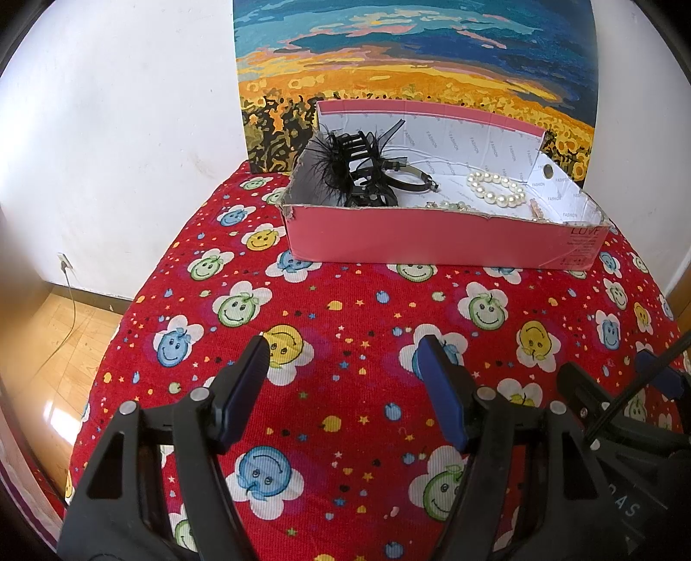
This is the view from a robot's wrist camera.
- What depth would a depth sensor at the camera report for the surface at 494,351, in metres? Tell me briefly.
- Looks like 0.131 meters.
- What's the depth of the surface at 515,367 in this frame, in metres? Answer in a sentence.
- Its depth is about 0.122 meters.
- Between the surface at 494,351 and the surface at 293,219, what's the distance, in metres? Answer in a sentence.
- They're about 0.148 meters apart.
- Tell me how far into the scene the surface at 172,119 sits, measured from the camera. Answer in metres. Tell me briefly.
- About 0.315 meters.
- How far off is the surface at 144,426 from whoever took this picture, in metres? Answer in a sentence.
- I'd say 0.055 meters.
- What's the as-the-crow-flies distance from the surface at 144,426 to the surface at 279,143, in metres? Tell me briefly.
- Approximately 0.320 meters.
- Quick one: depth of the surface at 293,219, in metres? Answer in a sentence.
- That's 0.163 meters.
